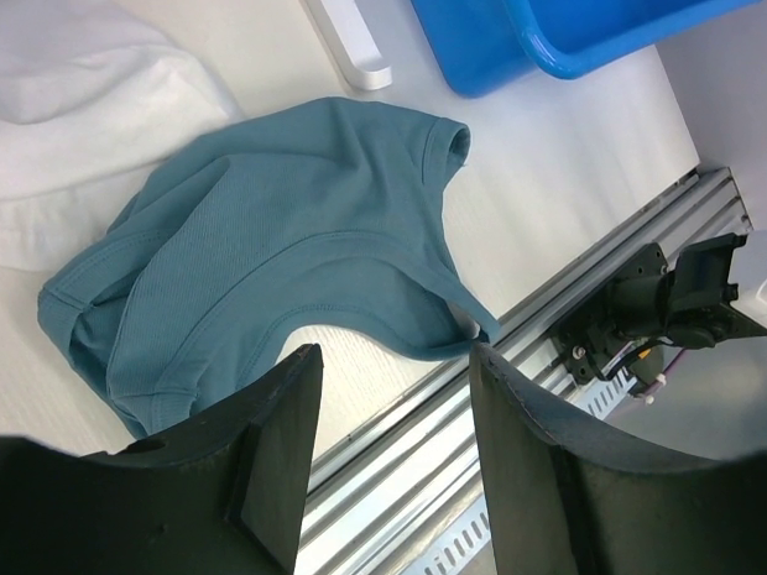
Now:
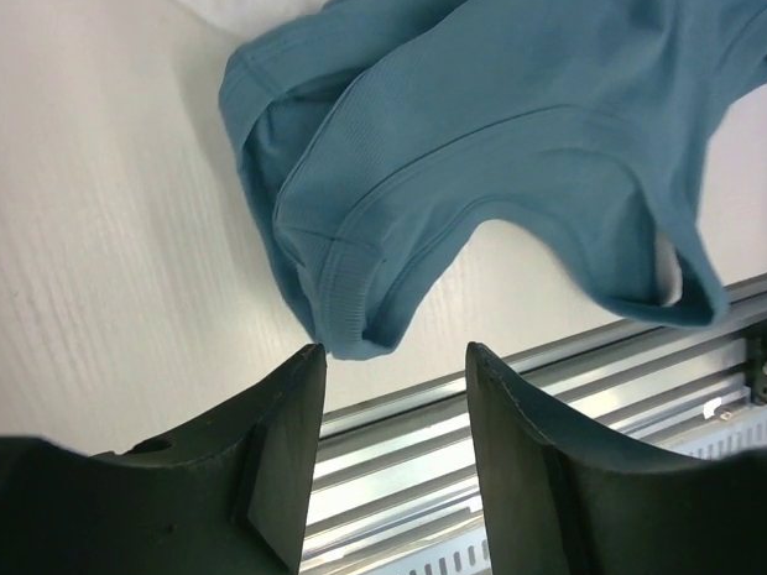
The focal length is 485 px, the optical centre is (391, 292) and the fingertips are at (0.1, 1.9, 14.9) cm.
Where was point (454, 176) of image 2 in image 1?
[240, 314]
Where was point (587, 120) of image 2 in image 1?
[330, 240]
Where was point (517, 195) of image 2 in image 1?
[308, 305]
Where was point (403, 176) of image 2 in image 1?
[201, 328]
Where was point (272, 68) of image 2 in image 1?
[73, 291]
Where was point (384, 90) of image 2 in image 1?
[161, 277]
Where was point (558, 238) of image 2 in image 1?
[360, 322]
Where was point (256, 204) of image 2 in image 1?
[99, 386]
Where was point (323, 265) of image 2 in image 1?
[150, 416]
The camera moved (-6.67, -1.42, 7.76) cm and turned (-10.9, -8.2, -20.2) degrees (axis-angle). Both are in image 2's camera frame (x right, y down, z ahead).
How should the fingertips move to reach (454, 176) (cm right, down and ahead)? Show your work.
Same point in image 1: (240, 314)
Lens distortion: small
With the camera's turn undone = (240, 314) rotated by (10.9, 8.2, 20.2) degrees = (328, 183)
Disparity in x = 328 - 454 = -126 px
Pixels from centre = 328 - 391 = -63 px
Depth = (focal length × move right - pixels from centre × move ahead) / disparity = (485 × (-6.67) - (-63) × 7.76) / (-126) = (-3234.95 - (-488.88)) / (-126) = -2746.07 / (-126) = 21.8 cm
Right of the camera = (x - centre x) × depth / focal length = (454 - 391) × 21.8 / 485 = 2.8 cm
Down from the camera = (y - centre y) × depth / focal length = (176 - 292) × 21.8 / 485 = -5.2 cm
Offset = (right, down, depth) - fingertips = (2.8, -5.2, 21.8) - (0.1, 1.9, 14.9) = (2.7, -7.1, 6.9) cm
Between the fingers? no
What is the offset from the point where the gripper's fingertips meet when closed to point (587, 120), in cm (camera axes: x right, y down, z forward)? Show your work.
Same point in image 1: (330, 240)
Lens distortion: small
With the camera's turn undone = (330, 240) rotated by (10.9, 8.2, 20.2) degrees = (436, 139)
Disparity in x = 436 - 587 = -151 px
Pixels from centre = 436 - 391 = 45 px
Depth = (focal length × move right - pixels from centre × move ahead) / disparity = (485 × (-6.67) - 45 × 7.76) / (-151) = (-3234.95 - 349.2) / (-151) = -3584.15 / (-151) = 23.7 cm
Right of the camera ≈ 9.7 cm
Down from the camera ≈ -8.5 cm
Offset = (right, down, depth) - fingertips = (9.7, -8.5, 23.7) - (0.1, 1.9, 14.9) = (9.6, -10.4, 8.8) cm
Between the fingers? no
